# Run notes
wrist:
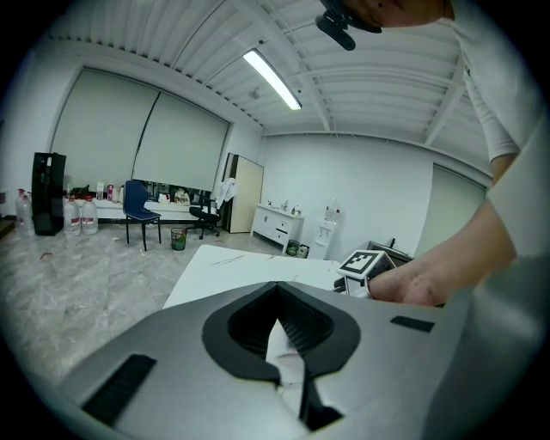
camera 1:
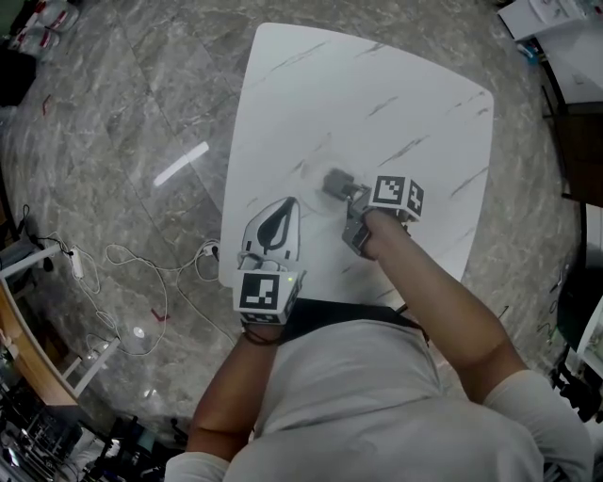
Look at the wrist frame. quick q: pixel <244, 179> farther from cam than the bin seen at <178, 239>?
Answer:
yes
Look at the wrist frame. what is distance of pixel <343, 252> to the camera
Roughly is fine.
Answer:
approximately 2.6 metres
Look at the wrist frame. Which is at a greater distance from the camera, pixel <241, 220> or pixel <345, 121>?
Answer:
pixel <241, 220>
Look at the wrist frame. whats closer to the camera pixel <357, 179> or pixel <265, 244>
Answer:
pixel <357, 179>
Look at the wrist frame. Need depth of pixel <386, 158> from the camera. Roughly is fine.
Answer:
approximately 2.0 metres
